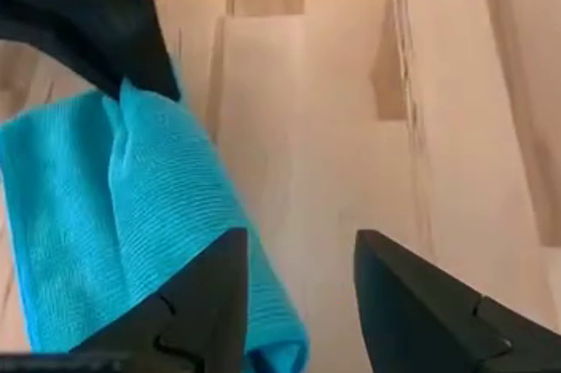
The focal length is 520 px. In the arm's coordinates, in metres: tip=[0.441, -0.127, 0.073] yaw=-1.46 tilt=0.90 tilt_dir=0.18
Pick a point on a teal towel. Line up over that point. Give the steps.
Teal towel: at (120, 192)
Spot straight below the gripper: (316, 341)
Offset right in the picture ≈ -0.070 m
Offset up in the picture ≈ 0.051 m
Picture right, in the arm's axes = (cos(yaw), sin(yaw)) = (cos(-1.46), sin(-1.46)) = (0.111, -0.994)
Picture up, in the arm's axes = (-sin(yaw), cos(yaw)) = (0.994, 0.111)
Move = offset right × picture right + offset up × picture up = -0.070 × (0.111, -0.994) + 0.051 × (0.994, 0.111) = (0.043, 0.075) m
New position = tip + move = (0.441, -0.127) + (0.043, 0.075) = (0.484, -0.052) m
Distance to move = √(0.043² + 0.075²) = 0.086 m
Lined up already (within 0.02 m)? 0.086 ≥ 0.02, so no
